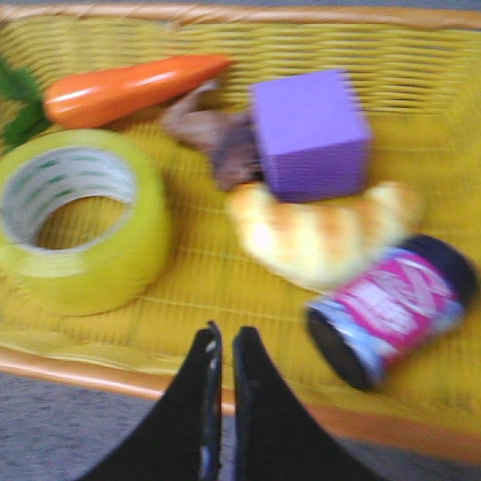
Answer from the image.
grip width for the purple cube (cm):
6.6
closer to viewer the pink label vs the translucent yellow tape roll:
pink label
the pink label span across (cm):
4.8
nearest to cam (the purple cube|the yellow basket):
purple cube
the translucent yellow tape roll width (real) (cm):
12.2
